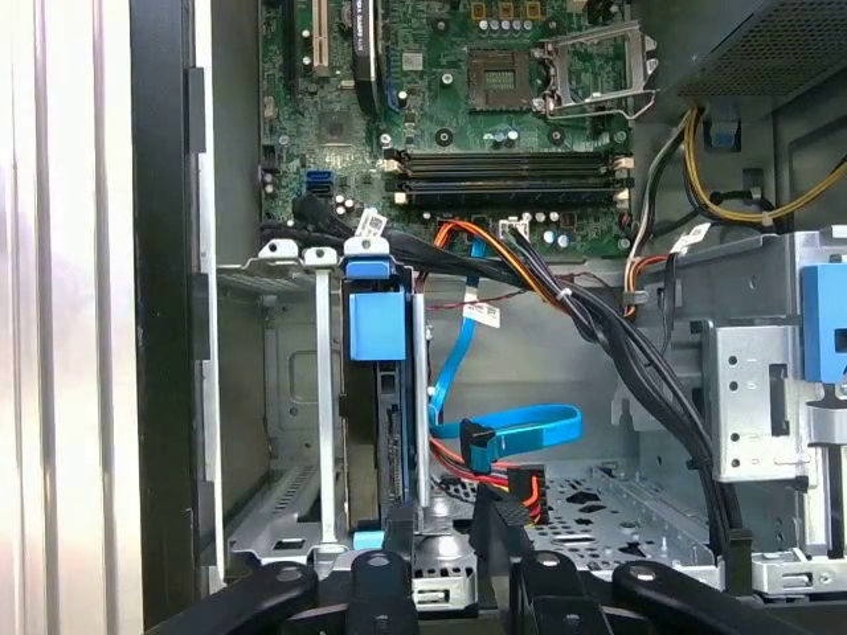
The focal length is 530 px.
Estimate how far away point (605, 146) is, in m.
0.350
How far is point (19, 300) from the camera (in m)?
0.181
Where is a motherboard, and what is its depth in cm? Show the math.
Position in the image: (404, 111)
Opposite edges: (262, 130), (629, 130)
Span in pixels = 629 - 262 = 367 px
Actual span: about 24.3 cm
Depth = focal length * actual span / span in pixels = 530 * 24.3 / 367 = 35.1 cm
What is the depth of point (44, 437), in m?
0.183
